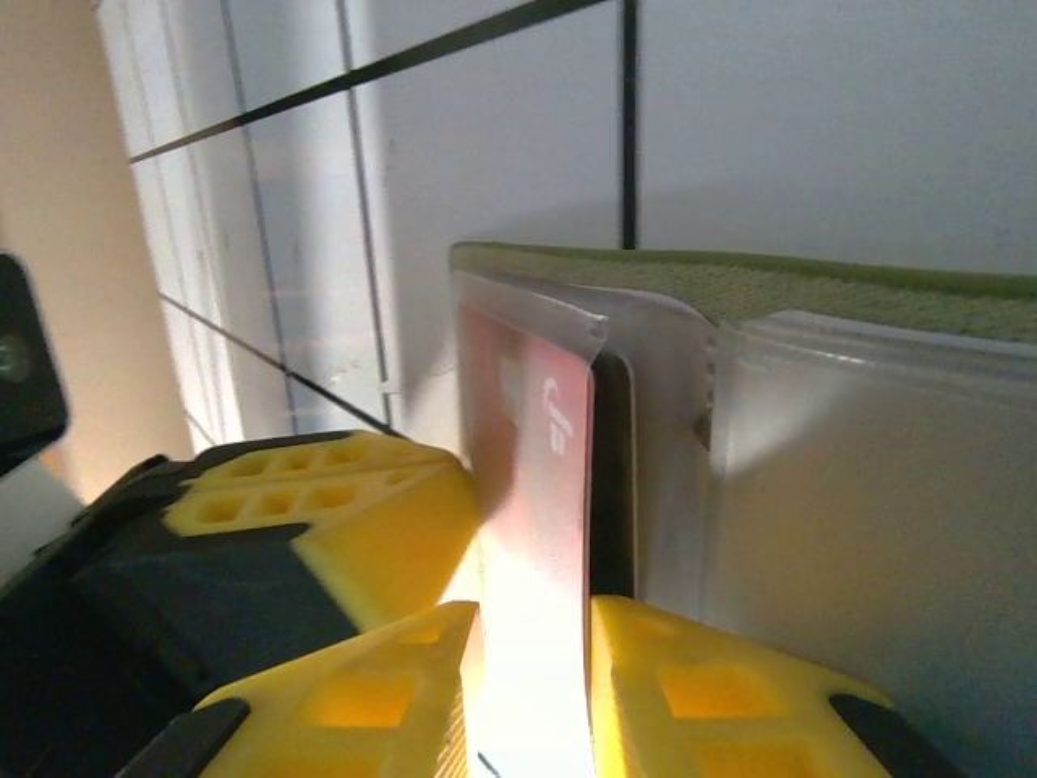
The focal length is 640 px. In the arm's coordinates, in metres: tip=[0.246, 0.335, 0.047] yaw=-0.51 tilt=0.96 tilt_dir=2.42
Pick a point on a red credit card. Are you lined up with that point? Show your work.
Red credit card: pixel (543, 487)
Where the gripper would land if it went straight down: (662, 569)
Error right in the picture ≈ -0.026 m
Error up in the picture ≈ 0.007 m
Picture right, in the arm's axes = (cos(yaw), sin(yaw)) = (cos(-0.51), sin(-0.51)) = (0.873, -0.488)
Picture up, in the arm's axes = (-sin(yaw), cos(yaw)) = (0.488, 0.873)
Move = error right · picture right + error up · picture up = -0.026 · (0.873, -0.488) + 0.007 · (0.488, 0.873) = (-0.019, 0.019) m
Target = tip + move = (0.246, 0.335) + (-0.019, 0.019) = (0.227, 0.354) m
Length of the move = √((-0.019)² + 0.019²) = 0.027 m
Lined up (within 0.02 m)? 0.027 ≥ 0.02, so no
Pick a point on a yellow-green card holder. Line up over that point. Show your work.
Yellow-green card holder: pixel (778, 284)
Where the gripper would land if it went straight down: (662, 569)
Error right in the picture ≈ 0.016 m
Error up in the picture ≈ 0.049 m
Picture right, in the arm's axes = (cos(yaw), sin(yaw)) = (cos(-0.51), sin(-0.51)) = (0.873, -0.488)
Picture up, in the arm's axes = (-sin(yaw), cos(yaw)) = (0.488, 0.873)
Move = error right · picture right + error up · picture up = 0.016 · (0.873, -0.488) + 0.049 · (0.488, 0.873) = (0.038, 0.035) m
Target = tip + move = (0.246, 0.335) + (0.038, 0.035) = (0.284, 0.370) m
Length of the move = √(0.038² + 0.035²) = 0.052 m
Lined up before the move (within 0.02 m)? 0.052 ≥ 0.02, so no
